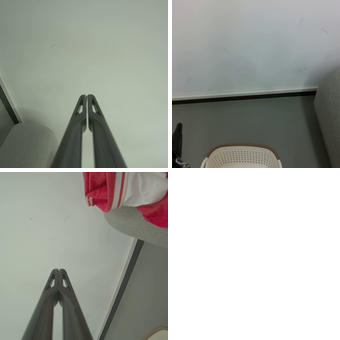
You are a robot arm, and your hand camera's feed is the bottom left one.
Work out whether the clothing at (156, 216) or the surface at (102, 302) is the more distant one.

The surface at (102, 302).

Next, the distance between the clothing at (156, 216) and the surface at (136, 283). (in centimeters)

Approx. 58.2 cm.

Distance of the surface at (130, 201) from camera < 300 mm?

Yes.

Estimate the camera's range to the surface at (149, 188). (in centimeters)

Approx. 17.5 cm.

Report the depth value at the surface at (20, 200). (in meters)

Approx. 0.461 m.

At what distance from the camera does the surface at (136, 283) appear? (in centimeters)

Approx. 70.9 cm.

